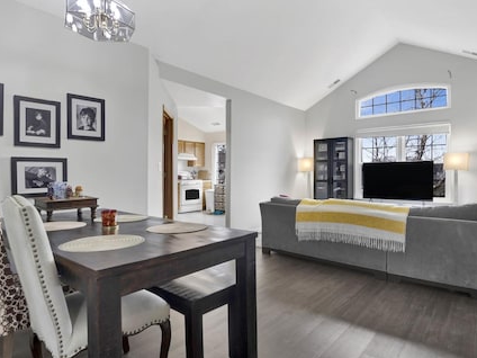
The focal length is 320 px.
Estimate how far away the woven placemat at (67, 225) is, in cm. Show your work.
Endpoints: (44, 227), (86, 223)
Actual size ≈ 27.4 cm
Size in the image = √((86 − 44)² + (227 − 223)²) = 42 px
Depth = focal length × actual size ÷ size in the image = 320 × 27.4 ÷ 42 = 208.8 cm
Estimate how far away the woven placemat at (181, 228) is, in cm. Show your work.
Endpoints: (147, 228), (207, 228)
Actual size ≈ 36.1 cm
Size in the image = 207 − 147 = 60 px
Depth = focal length × actual size ÷ size in the image = 320 × 36.1 ÷ 60 = 192.5 cm
